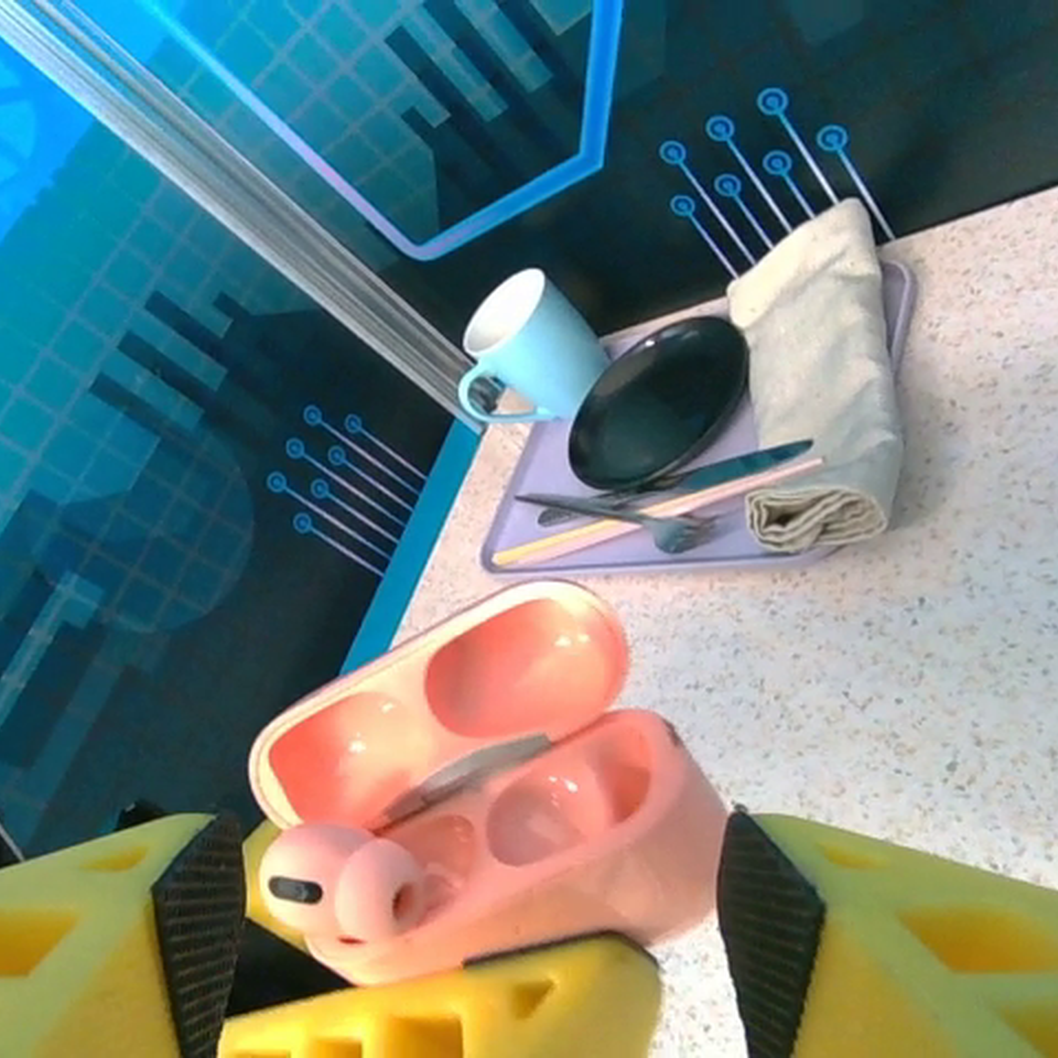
Would cropping away the left half of this picture keep the salmon-pink plastic earbud @ (347, 882) in view?
(1) yes
(2) no
Answer: (2)
Seen through the front of a slide of this image, which side holds the salmon-pink plastic earbud @ (347, 882), right or left?
(1) left
(2) right
Answer: (1)
